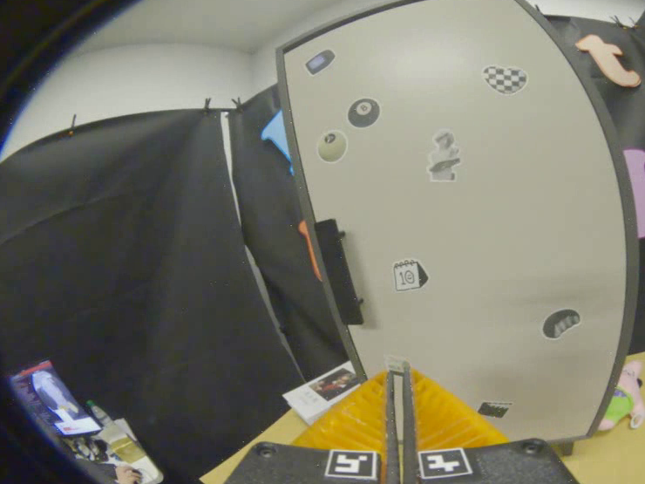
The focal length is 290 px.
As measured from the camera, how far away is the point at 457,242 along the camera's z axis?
0.821 feet

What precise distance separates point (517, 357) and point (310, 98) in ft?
1.413

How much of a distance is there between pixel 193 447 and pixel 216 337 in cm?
67.7

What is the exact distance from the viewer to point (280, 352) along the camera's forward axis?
4.341ft

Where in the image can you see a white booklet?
(324, 390)

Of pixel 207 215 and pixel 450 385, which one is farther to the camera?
pixel 207 215

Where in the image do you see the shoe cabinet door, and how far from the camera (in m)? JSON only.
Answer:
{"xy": [471, 207], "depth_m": 0.235}

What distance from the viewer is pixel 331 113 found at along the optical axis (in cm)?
31.3

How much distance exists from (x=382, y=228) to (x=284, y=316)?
1181mm

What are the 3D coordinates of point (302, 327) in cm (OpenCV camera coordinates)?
(-10.7, 45.9, 131.0)

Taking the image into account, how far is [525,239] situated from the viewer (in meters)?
0.208

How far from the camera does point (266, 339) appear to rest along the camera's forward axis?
130.9cm

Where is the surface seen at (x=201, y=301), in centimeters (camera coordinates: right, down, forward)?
(-55.2, 27.9, 117.7)

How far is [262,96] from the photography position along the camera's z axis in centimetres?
117.4

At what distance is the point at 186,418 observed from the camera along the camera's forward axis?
37.83 inches

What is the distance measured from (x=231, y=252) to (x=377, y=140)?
45.39 inches

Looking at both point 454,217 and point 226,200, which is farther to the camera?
point 226,200

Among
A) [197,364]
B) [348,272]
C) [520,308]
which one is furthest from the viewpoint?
[197,364]

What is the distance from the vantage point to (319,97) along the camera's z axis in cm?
32.0
